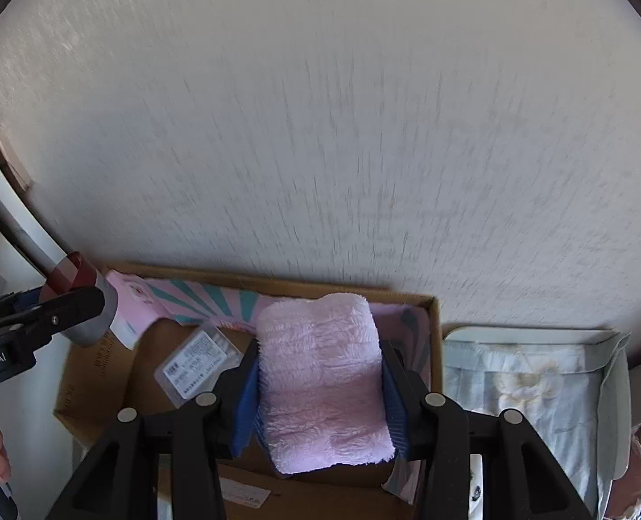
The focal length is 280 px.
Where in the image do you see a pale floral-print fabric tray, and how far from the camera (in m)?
[541, 383], 0.205 m

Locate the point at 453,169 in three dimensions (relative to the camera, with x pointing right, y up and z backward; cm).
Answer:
(6.1, 4.2, -11.1)

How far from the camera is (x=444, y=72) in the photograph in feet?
0.251

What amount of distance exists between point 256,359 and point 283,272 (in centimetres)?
10.0

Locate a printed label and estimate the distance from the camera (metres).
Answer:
(200, 368), 0.225 metres

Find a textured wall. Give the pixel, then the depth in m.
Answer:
[318,152], 0.114 m

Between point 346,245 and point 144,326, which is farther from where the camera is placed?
point 144,326

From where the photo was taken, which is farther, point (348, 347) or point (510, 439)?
point (348, 347)

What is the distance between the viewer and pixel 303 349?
104 millimetres

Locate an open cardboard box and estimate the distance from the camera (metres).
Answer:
(95, 374), 0.191 metres

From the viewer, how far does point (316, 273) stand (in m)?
0.189

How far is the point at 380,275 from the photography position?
0.601ft

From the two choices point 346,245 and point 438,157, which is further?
point 346,245

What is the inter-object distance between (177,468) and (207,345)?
212 millimetres

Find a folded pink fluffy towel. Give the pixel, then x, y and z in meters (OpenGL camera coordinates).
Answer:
[322,379], at (0.001, -0.045, -0.096)

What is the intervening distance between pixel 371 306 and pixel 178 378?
189mm

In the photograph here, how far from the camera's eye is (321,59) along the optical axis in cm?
8.1

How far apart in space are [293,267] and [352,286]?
0.046 metres

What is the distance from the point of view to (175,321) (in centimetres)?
27.8

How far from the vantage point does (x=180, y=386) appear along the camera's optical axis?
0.212 metres

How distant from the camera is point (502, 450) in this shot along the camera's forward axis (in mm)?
47

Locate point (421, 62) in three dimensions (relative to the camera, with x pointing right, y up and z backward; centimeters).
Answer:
(3.6, 7.2, -7.5)
